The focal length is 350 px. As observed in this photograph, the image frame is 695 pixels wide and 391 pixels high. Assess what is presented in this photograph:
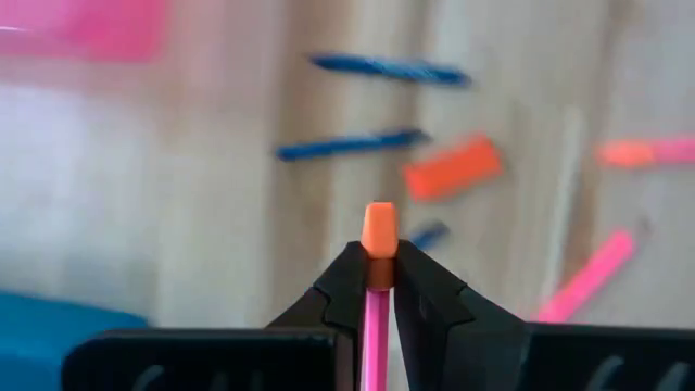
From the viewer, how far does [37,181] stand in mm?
237

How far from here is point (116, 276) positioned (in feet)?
0.766

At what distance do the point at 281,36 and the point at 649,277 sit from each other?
0.250 metres

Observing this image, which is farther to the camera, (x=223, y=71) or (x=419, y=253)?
(x=223, y=71)

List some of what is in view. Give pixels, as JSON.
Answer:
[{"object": "pink pencil", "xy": [376, 325]}]

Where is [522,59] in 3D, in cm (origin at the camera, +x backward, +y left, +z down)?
(-19.3, -9.6, -7.7)

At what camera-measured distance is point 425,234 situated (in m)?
0.206

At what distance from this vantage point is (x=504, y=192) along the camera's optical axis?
0.198 m

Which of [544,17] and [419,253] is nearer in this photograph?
[419,253]

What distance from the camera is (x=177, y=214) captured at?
8.87 inches

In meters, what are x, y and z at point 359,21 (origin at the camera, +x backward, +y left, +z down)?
(-0.204, -0.006, -0.103)

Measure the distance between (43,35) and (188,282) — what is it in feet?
0.621

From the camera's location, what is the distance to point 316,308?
6.5 cm

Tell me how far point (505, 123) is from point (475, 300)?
15.4 cm

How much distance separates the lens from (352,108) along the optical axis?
0.207 m

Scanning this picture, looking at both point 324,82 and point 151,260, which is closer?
point 324,82

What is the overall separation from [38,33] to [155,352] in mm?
297

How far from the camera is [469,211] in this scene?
0.202 m
